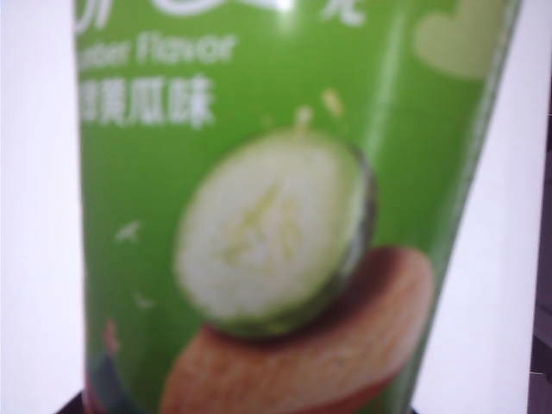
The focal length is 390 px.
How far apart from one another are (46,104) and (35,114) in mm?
12

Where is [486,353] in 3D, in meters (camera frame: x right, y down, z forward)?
(0.149, 0.106, 0.287)

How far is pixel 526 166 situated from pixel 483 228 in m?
0.06

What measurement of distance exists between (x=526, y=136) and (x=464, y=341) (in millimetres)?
157

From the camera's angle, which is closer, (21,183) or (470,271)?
(470,271)

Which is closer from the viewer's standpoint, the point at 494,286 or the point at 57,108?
the point at 494,286

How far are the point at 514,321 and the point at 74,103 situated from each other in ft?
1.26

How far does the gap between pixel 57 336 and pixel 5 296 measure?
0.06m

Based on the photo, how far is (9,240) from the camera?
331 mm

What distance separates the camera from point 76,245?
0.33m

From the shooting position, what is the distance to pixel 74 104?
329 millimetres

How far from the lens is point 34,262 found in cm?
32.9

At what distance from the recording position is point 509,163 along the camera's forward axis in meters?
0.29

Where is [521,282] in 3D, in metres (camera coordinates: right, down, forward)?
(0.173, 0.054, 0.286)

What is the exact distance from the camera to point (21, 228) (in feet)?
1.08

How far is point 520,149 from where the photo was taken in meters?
0.29

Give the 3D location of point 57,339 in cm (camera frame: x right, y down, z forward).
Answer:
(-18.6, 10.8, 32.5)

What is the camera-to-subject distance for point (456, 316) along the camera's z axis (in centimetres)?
29.0

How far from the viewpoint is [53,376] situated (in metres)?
0.32

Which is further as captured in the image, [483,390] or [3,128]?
[3,128]

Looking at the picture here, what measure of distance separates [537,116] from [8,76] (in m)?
0.43
